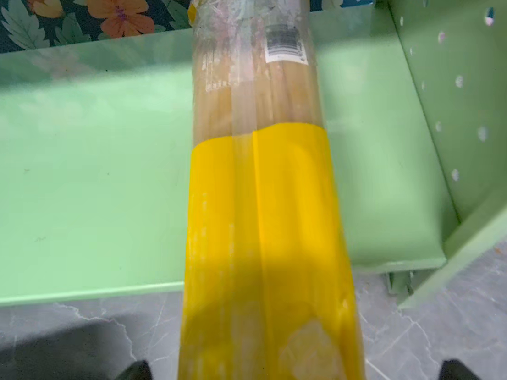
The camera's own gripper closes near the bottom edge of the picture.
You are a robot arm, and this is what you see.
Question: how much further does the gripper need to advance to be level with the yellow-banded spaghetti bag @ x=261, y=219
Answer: roughly 4.6 centimetres

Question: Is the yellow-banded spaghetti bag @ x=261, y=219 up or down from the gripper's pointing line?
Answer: up

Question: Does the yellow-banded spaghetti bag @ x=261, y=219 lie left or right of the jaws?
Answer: left

